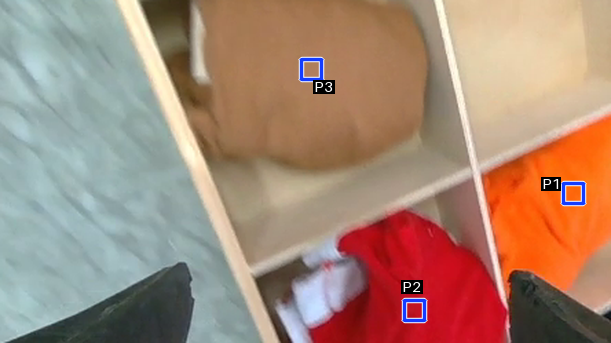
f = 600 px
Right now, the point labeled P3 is 4.3 inches from the gripper tips.
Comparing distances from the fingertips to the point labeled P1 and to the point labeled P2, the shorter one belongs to the point labeled P2.
